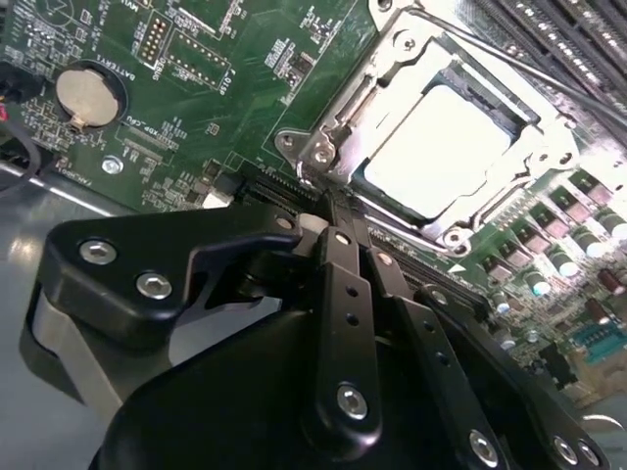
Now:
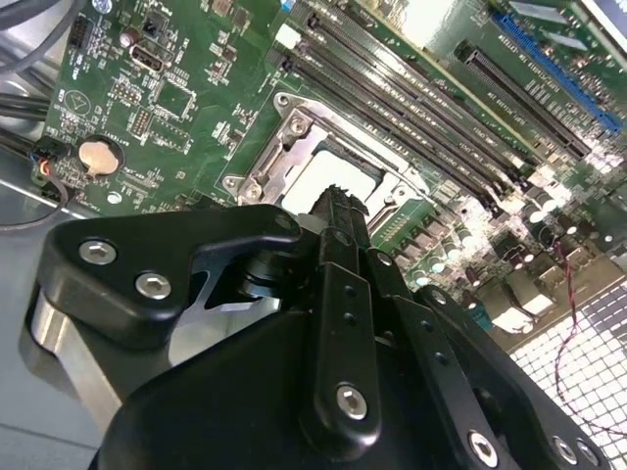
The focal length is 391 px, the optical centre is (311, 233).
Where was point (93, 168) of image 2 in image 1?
[79, 116]
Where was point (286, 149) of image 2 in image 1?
[382, 83]
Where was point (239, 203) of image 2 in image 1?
[299, 172]
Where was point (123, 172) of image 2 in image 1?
[126, 125]
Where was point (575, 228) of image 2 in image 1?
out of view
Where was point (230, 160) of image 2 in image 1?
[290, 104]
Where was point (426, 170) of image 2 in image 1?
[581, 124]
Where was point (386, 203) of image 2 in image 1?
[517, 173]
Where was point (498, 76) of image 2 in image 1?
out of view
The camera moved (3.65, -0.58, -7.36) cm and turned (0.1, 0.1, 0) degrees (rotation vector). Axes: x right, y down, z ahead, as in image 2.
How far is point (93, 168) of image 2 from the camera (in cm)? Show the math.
Match in image 1: (79, 116)
Lens distortion: small
With the camera's turn undone = (79, 116) rotated by (-0.1, -0.1, 0) degrees = (78, 117)
Parallax in y = 117 − 168 = -51 px
Pixels from centre = 117 − 233 = -116 px
Depth = (focal length × move down − pixels from centre × move ahead) / parallax = (391 × (-0.58) − (-116) × (-7.36)) / (-51) = (-226.78 − 853.76) / (-51) = -1080.54 / (-51) = 21.2 cm
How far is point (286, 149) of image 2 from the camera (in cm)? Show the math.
Match in image 1: (382, 83)
Lens distortion: small
With the camera's turn undone = (382, 83) rotated by (-0.1, -0.1, 0) degrees = (381, 84)
Parallax in x = 381 − 286 = 95 px
Pixels from centre = 381 − 311 = 70 px
Depth = (focal length × move right − pixels from centre × move ahead) / parallax = (391 × 3.65 − 70 × (-7.36)) / 95 = (1427.15 − (-515.2)) / 95 = 1942.35 / 95 = 20.4 cm
